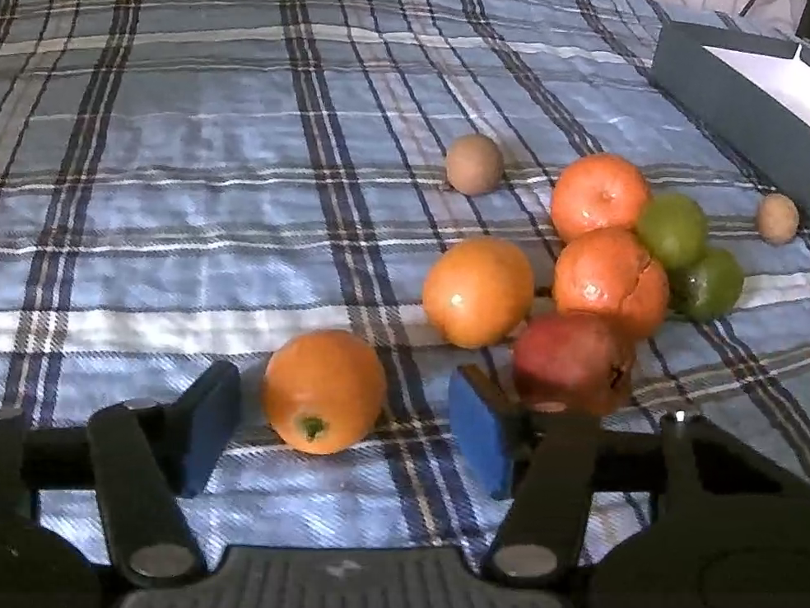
**Question:** On the horizontal interval spanning the centers of the orange near [323, 391] and the dark red fruit near [573, 363], which end, left or right, is the dark red fruit near [573, 363] at? Return JSON.
**Answer:** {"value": "right"}

**Question:** If this image were shown on a transparent display and viewed from its front, is the dark red fruit near [573, 363] to the right or left of the orange near [323, 391]? Return JSON.
**Answer:** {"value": "right"}

